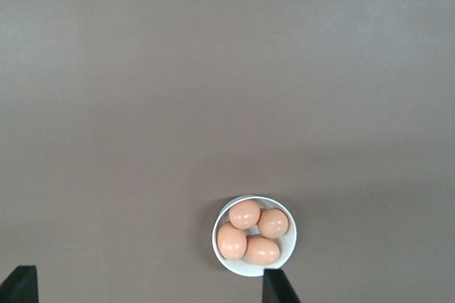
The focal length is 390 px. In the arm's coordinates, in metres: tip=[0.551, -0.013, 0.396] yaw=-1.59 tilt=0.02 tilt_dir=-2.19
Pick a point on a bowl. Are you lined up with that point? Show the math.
Bowl: at (239, 266)
Going straight down, the gripper lands at: (164, 143)
Error right in the picture ≈ 0.103 m
Error up in the picture ≈ -0.172 m
Picture right, in the arm's axes = (cos(yaw), sin(yaw)) = (cos(-1.59), sin(-1.59)) = (-0.019, -1.000)
Picture up, in the arm's axes = (-sin(yaw), cos(yaw)) = (1.000, -0.019)
Move = error right * picture right + error up * picture up = 0.103 * (-0.019, -1.000) + (-0.172) * (1.000, -0.019) = (-0.174, -0.100) m
Goal = tip + move = (0.551, -0.013) + (-0.174, -0.100) = (0.377, -0.113) m
Distance to move = sqrt((-0.174)^2 + (-0.100)^2) = 0.201 m
Lined up (within 0.02 m)? 0.201 >= 0.02, so no
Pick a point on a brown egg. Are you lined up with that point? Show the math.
Brown egg: at (274, 222)
Going straight down, the gripper lands at: (164, 143)
Error right in the picture ≈ 0.150 m
Error up in the picture ≈ -0.105 m
Picture right, in the arm's axes = (cos(yaw), sin(yaw)) = (cos(-1.59), sin(-1.59)) = (-0.019, -1.000)
Picture up, in the arm's axes = (-sin(yaw), cos(yaw)) = (1.000, -0.019)
Move = error right * picture right + error up * picture up = 0.150 * (-0.019, -1.000) + (-0.105) * (1.000, -0.019) = (-0.108, -0.148) m
Goal = tip + move = (0.551, -0.013) + (-0.108, -0.148) = (0.443, -0.161) m
Distance to move = sqrt((-0.108)^2 + (-0.148)^2) = 0.183 m
Lined up (within 0.02 m)? 0.183 >= 0.02, so no
